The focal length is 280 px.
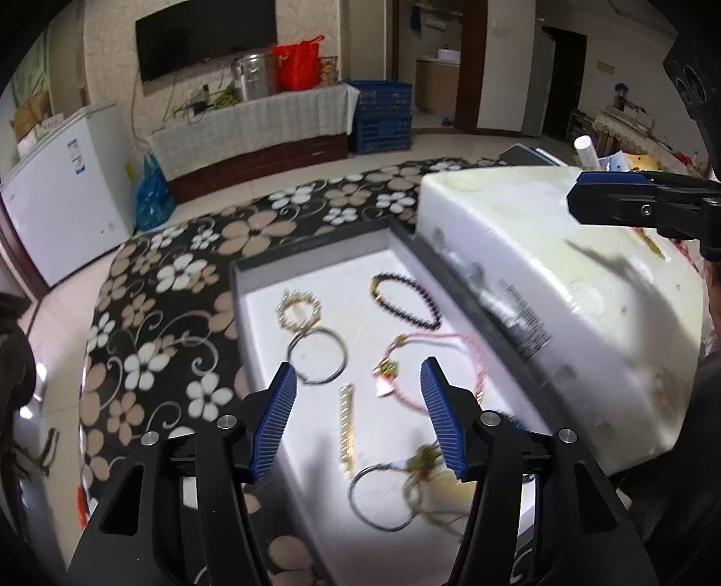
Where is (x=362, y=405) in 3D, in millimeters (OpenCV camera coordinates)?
(2, 76, 186)

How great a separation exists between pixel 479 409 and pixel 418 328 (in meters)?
0.151

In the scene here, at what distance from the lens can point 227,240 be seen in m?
0.327

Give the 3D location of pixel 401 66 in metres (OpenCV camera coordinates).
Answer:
(0.482, -2.720, 2.397)

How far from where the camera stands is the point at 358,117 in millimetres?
1450

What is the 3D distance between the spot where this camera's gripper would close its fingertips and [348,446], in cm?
7.4

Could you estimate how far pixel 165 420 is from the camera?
0.563 ft

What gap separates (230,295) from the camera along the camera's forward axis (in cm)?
26.3

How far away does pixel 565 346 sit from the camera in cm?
13.9

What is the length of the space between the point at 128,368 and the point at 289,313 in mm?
183

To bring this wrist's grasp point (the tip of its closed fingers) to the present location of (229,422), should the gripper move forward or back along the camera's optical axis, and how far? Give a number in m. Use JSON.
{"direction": "back", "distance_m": 0.059}

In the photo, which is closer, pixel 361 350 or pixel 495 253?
pixel 495 253

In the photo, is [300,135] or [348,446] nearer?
[348,446]

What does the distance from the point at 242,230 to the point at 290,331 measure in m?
0.189

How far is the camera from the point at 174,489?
0.168ft

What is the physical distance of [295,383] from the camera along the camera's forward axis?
4.47 inches

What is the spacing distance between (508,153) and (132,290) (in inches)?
30.26

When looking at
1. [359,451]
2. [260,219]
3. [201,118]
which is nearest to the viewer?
[359,451]

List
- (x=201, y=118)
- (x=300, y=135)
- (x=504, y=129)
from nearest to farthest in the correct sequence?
(x=201, y=118)
(x=300, y=135)
(x=504, y=129)

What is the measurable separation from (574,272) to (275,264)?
0.250 m

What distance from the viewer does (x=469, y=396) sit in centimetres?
8.7

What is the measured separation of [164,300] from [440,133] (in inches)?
104.19

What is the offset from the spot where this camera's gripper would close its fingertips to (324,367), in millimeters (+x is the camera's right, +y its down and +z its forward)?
(-28, 18, 76)

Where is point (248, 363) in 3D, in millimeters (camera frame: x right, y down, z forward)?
(-76, 44, 173)

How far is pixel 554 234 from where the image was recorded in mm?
171

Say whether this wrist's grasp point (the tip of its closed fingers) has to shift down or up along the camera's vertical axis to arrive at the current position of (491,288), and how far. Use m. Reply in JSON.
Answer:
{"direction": "up", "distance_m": 0.042}

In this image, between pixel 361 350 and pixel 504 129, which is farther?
pixel 504 129
